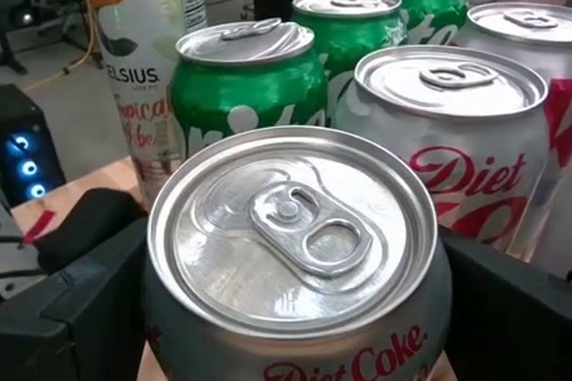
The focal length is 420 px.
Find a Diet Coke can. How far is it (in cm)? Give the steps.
Location: (444, 102)
Edges: (353, 87), (540, 171)
Span in the image = sqrt((540 - 353)^2 + (171 - 87)^2) = 205 px
Physical span ≈ 6.4 cm
Depth = focal length * physical span / span in the image = 420 * 6.4 / 205 = 13.1 cm
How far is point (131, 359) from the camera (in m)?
0.08
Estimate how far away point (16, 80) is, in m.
3.24
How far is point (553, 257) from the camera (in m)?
0.09
